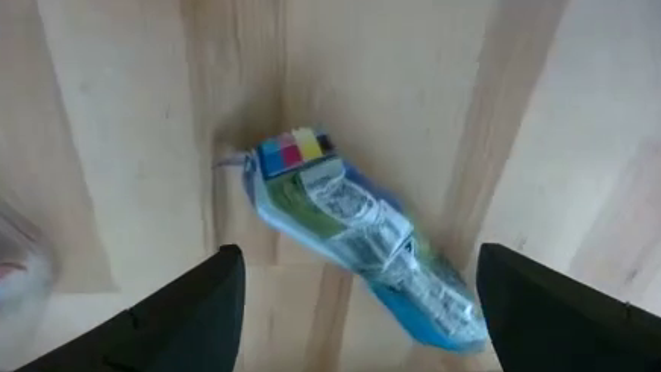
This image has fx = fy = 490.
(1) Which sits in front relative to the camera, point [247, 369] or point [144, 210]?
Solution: point [144, 210]
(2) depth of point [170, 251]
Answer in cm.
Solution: 16.9 cm
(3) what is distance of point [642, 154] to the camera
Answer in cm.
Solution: 16.5 cm
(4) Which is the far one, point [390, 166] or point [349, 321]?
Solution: point [349, 321]
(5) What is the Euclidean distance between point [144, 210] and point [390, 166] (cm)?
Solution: 7.9 cm
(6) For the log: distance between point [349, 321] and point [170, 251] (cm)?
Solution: 8.0 cm
